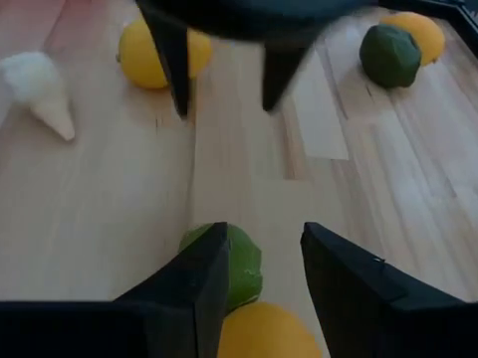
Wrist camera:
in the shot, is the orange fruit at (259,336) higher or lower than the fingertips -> lower
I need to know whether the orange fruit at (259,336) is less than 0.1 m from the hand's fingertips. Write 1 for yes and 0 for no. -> 1
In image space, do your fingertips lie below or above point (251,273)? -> above
